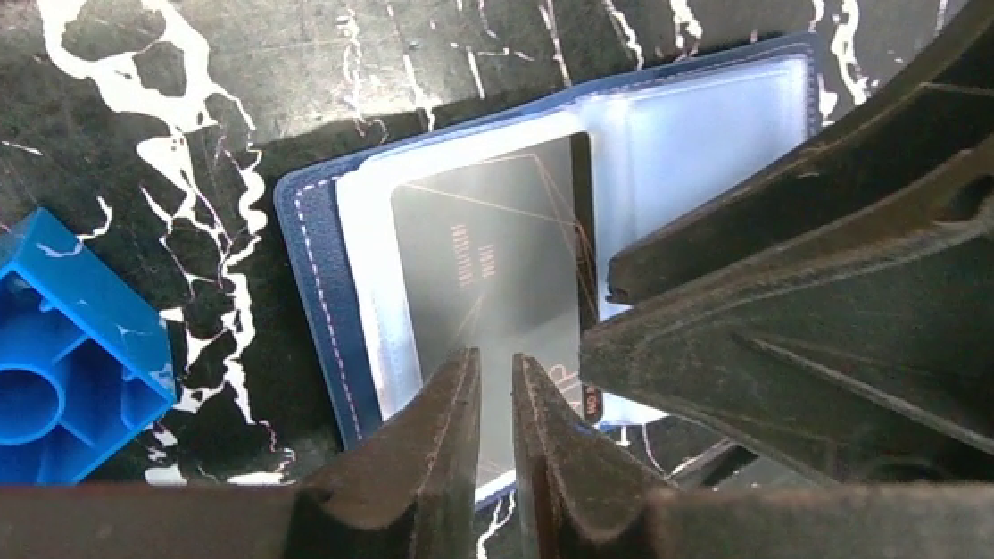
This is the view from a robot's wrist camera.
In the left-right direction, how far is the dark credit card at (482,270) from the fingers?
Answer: Left 0.3 cm
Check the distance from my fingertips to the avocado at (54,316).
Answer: Not in frame
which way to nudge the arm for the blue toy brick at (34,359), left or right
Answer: Left
